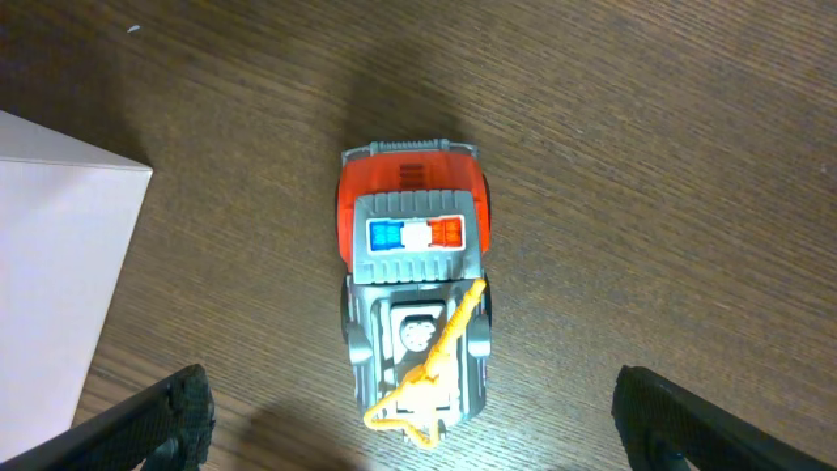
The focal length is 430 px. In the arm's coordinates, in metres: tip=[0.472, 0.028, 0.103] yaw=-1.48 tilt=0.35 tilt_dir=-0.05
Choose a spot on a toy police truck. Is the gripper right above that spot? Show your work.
Toy police truck: pixel (417, 314)
Going straight down, the gripper lands at: (408, 336)
Error right in the image ≈ 0.003 m
Error up in the image ≈ 0.008 m
Image right, in the arm's axes = (cos(yaw), sin(yaw)) = (cos(-1.48), sin(-1.48)) = (0.091, -0.996)
Image up, in the arm's axes = (-sin(yaw), cos(yaw)) = (0.996, 0.091)
Move = error right · image right + error up · image up = 0.003 · (0.091, -0.996) + 0.008 · (0.996, 0.091) = (0.008, -0.002) m
New position = tip + move = (0.472, 0.028) + (0.008, -0.002) = (0.480, 0.026) m
Length of the move = √(0.008² + (-0.002)²) = 0.008 m
Lined up (within 0.02 m)? 0.008 < 0.02, so yes
